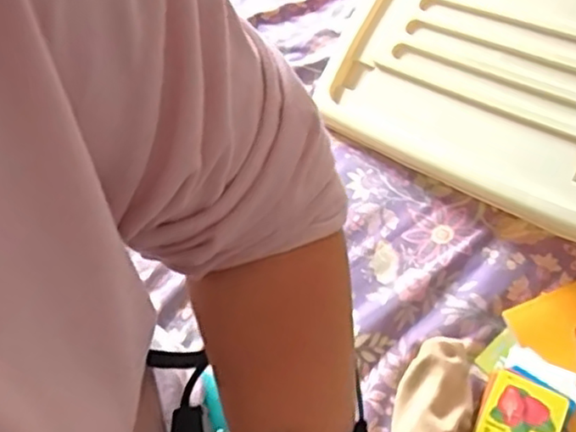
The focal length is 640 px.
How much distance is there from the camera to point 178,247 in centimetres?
31.6

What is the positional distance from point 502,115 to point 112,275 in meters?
0.67

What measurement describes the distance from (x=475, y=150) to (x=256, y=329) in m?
0.55

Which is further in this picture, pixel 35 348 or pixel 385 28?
pixel 385 28

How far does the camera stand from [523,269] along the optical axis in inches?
30.25

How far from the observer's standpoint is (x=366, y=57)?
3.070ft

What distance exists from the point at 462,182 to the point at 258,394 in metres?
0.54

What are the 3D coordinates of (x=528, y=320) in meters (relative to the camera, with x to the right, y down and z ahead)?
(0.284, 0.123, 0.736)

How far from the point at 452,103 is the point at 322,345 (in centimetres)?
58.1

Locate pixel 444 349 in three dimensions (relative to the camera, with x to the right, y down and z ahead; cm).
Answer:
(17.4, 14.5, 70.5)

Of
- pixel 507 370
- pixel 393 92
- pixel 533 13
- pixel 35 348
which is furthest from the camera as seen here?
pixel 393 92

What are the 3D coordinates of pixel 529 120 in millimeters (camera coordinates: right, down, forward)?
(310, -121, 778)

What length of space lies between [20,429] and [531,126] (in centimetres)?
69.5

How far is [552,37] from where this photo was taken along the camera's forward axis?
79.1 centimetres

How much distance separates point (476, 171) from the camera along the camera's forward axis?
31.42 inches

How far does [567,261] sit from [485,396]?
208 millimetres

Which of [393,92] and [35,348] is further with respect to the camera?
[393,92]

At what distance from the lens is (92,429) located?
0.26m

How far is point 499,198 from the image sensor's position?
77.6 centimetres

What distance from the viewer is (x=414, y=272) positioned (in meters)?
0.79

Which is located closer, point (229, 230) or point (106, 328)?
point (106, 328)

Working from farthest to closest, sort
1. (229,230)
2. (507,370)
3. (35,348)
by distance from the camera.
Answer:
(507,370), (229,230), (35,348)

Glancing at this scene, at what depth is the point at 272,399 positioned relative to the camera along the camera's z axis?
13.88 inches
